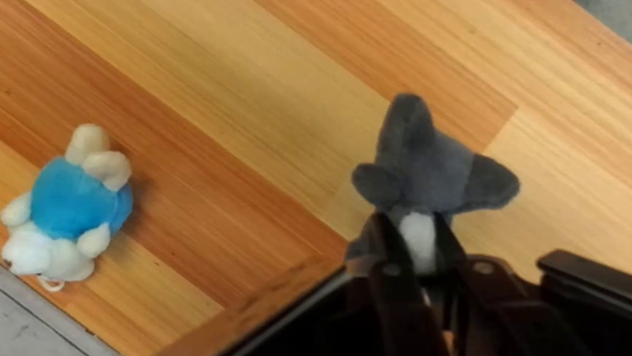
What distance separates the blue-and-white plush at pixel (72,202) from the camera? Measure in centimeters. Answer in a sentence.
In this image, the depth of the blue-and-white plush at pixel (72,202) is roughly 20.8 cm.
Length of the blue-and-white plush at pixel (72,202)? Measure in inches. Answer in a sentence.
At full length, the blue-and-white plush at pixel (72,202) measures close to 2.6 in.
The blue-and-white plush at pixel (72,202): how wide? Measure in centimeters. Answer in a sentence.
To grasp the blue-and-white plush at pixel (72,202), the gripper must open about 4.0 cm.
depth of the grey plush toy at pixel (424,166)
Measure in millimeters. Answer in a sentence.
The grey plush toy at pixel (424,166) lies at roughly 172 mm from the camera.
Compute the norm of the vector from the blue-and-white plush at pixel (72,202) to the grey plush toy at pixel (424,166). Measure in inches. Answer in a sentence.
As the crow flies, the blue-and-white plush at pixel (72,202) to the grey plush toy at pixel (424,166) is 5.6 in.
